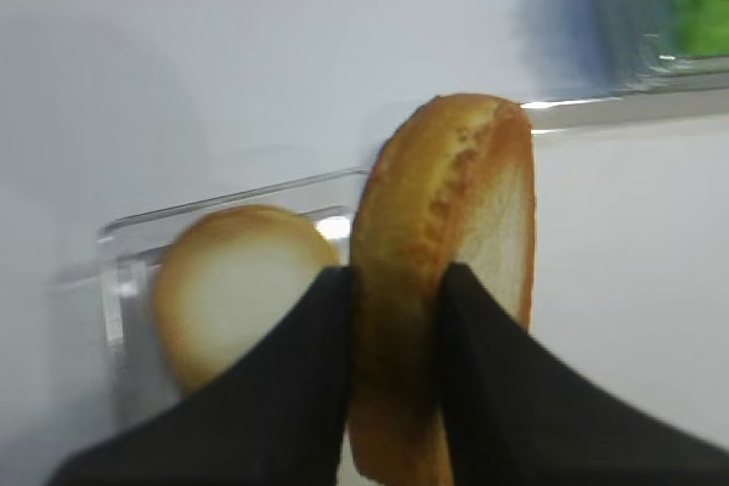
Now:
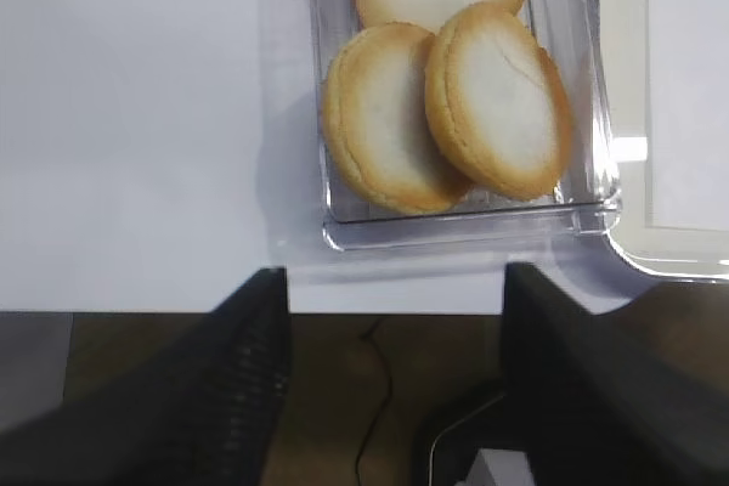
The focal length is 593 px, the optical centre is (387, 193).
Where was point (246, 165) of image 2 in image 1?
out of view
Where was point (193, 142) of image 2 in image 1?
out of view
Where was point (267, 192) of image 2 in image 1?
out of view
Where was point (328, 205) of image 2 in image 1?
out of view
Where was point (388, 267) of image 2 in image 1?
out of view
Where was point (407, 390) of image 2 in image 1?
out of view
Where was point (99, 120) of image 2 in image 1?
out of view
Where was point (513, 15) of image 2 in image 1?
hidden
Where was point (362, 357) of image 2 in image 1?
out of view
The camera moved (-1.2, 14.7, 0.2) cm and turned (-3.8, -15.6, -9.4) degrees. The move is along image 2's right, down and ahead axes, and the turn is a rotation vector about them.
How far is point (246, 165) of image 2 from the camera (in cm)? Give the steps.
Same point in image 1: out of view, so can't triangulate
Estimated depth ≈ 32.5 cm
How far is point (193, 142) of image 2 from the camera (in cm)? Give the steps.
Same point in image 1: out of view, so can't triangulate
Estimated depth ≈ 32.8 cm
